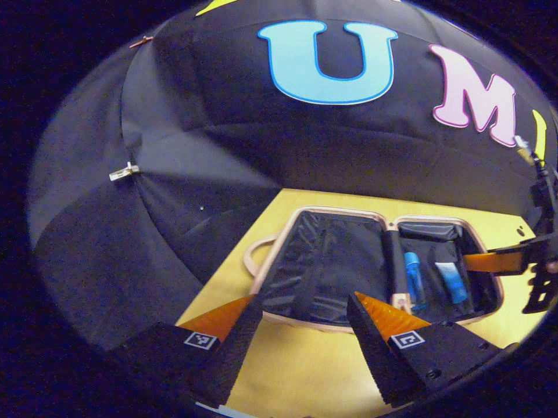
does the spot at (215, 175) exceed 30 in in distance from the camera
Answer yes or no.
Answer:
No.
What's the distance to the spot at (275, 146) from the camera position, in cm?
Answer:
53.2 cm.
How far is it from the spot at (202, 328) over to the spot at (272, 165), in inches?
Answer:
22.9 in.
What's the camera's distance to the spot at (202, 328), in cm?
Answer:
8.2 cm.
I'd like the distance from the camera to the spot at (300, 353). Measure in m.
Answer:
0.207 m.
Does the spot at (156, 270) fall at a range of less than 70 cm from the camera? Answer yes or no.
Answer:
Yes.
